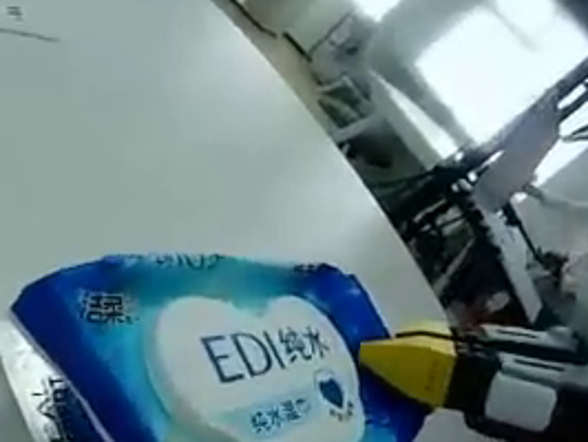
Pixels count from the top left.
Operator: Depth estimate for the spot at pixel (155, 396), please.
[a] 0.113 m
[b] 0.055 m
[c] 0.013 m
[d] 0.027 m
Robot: [a]
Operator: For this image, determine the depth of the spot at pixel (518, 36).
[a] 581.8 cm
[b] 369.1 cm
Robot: [b]
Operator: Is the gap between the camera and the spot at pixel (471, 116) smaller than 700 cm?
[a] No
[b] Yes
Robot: [b]
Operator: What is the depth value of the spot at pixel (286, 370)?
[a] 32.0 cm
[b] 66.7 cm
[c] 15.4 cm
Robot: [c]
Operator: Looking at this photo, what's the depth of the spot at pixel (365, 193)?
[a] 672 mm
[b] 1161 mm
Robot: [a]
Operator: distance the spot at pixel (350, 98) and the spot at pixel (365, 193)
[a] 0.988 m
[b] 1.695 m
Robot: [b]
